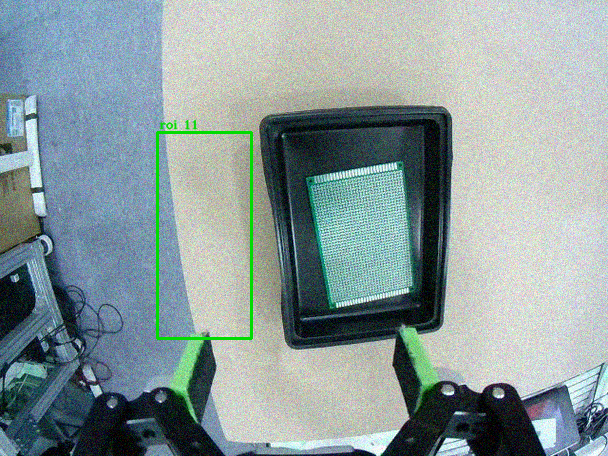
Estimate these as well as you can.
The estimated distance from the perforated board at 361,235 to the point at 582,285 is 0.308 metres.
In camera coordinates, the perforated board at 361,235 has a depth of 0.282 metres.
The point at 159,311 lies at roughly 1.273 metres from the camera.
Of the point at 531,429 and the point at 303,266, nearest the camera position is the point at 531,429.
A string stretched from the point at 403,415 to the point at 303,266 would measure 0.233 metres.
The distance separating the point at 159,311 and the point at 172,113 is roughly 1.205 metres.
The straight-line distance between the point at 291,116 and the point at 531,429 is 0.216 metres.
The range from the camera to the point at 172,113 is 0.247 metres.
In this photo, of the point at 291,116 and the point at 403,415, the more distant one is the point at 403,415.
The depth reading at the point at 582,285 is 0.321 metres.
